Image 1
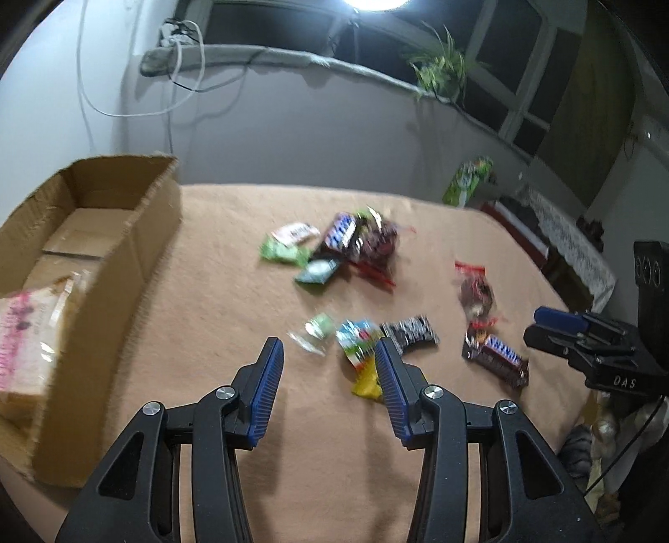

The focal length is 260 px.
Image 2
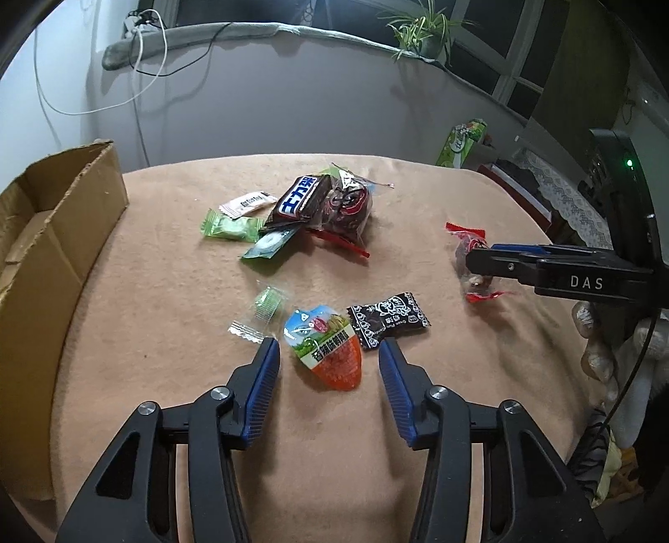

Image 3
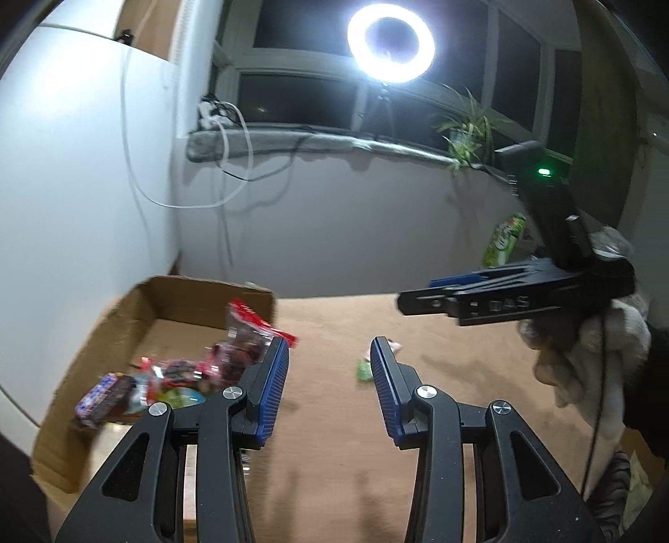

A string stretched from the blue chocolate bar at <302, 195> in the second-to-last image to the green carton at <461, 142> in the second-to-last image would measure 834 millimeters.
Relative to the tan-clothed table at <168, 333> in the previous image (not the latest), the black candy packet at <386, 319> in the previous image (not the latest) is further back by 28 millimeters.
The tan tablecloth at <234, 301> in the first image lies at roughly 178 millimeters from the camera.
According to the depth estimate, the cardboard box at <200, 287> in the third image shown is 246 millimeters from the camera.
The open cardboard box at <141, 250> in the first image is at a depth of 141 millimeters.
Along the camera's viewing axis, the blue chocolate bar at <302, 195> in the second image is 185 millimeters out.
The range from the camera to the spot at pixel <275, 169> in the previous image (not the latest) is 246 millimeters.
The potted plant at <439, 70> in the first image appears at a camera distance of 501 millimeters.
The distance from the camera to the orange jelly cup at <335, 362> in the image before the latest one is 119 millimeters.
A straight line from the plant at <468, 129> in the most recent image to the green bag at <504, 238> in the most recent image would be 450 millimeters long.
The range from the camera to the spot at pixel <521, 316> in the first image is 263 millimeters.
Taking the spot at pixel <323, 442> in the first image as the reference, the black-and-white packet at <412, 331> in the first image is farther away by 67 millimeters.
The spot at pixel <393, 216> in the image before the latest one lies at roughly 235 millimeters from the camera.
